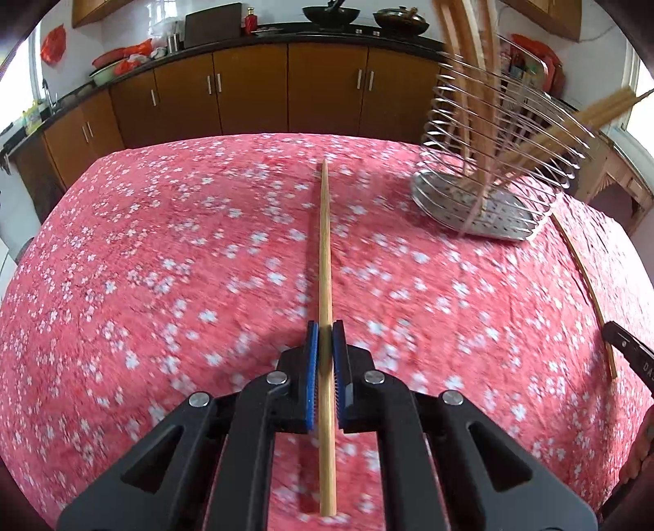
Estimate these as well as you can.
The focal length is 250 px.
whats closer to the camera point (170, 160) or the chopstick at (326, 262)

I'd say the chopstick at (326, 262).

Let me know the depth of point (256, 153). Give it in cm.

Point (256, 153) sits about 24.4cm away.

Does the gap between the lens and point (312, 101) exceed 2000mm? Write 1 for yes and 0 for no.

0

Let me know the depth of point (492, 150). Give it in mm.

Close to 136mm.

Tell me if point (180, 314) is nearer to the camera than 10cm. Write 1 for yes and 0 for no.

0

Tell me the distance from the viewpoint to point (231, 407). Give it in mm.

65mm or so.

